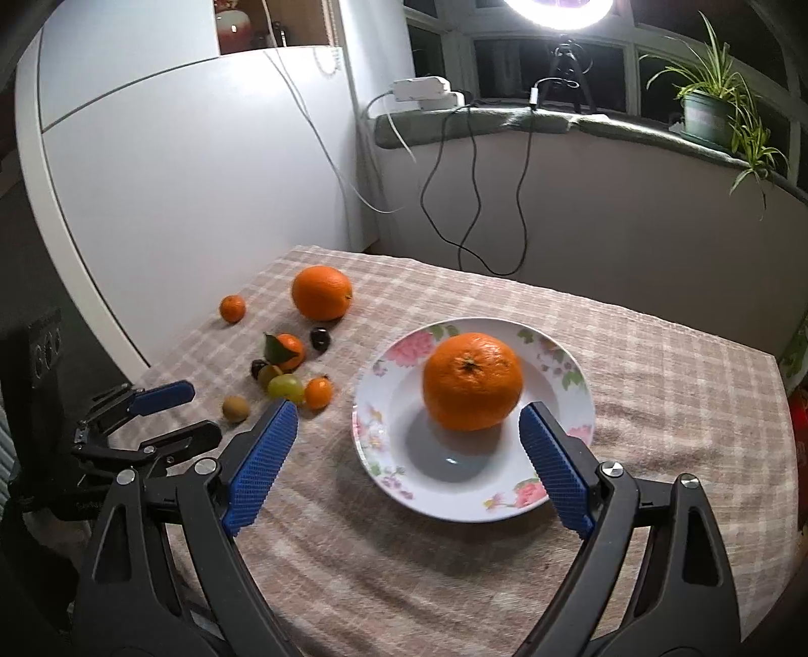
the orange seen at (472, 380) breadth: 0.07m.
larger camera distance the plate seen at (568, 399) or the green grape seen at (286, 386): The green grape.
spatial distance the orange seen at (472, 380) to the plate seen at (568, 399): 0.08m.
